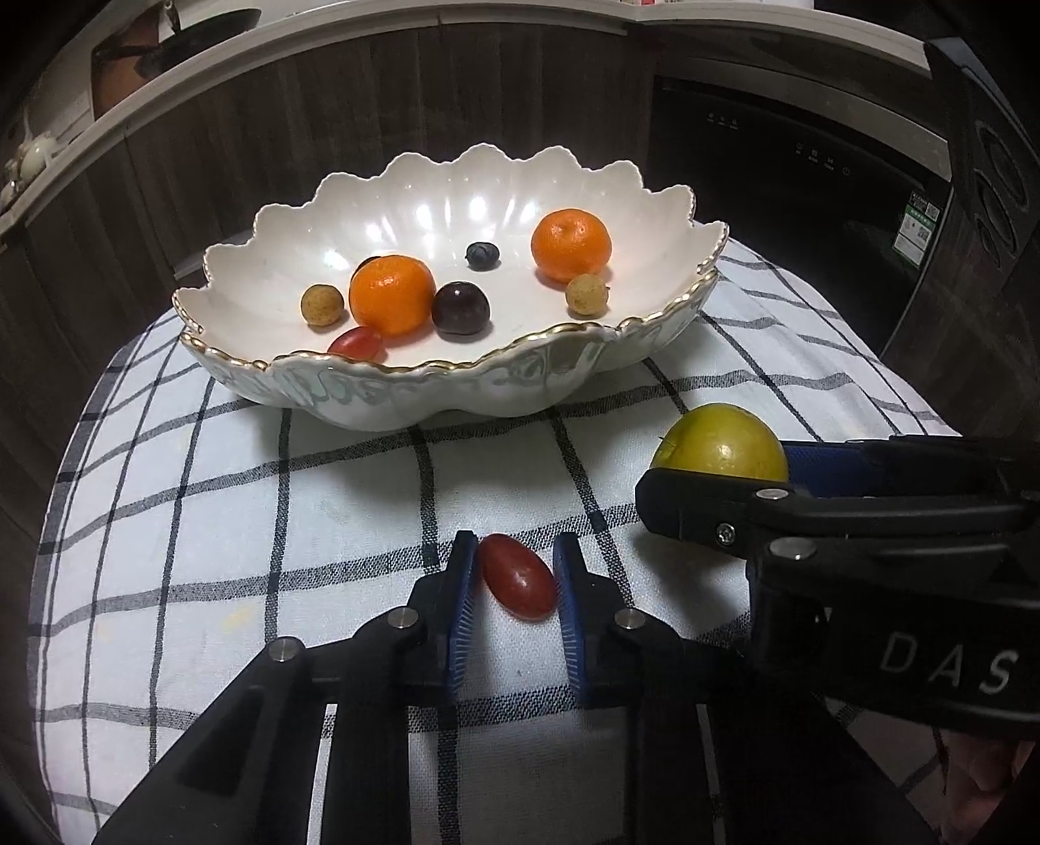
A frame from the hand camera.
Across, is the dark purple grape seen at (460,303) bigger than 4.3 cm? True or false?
False.
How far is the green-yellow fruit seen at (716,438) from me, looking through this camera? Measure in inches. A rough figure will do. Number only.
4
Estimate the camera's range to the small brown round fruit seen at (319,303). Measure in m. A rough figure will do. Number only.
0.19
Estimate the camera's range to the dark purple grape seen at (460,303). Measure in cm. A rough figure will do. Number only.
18
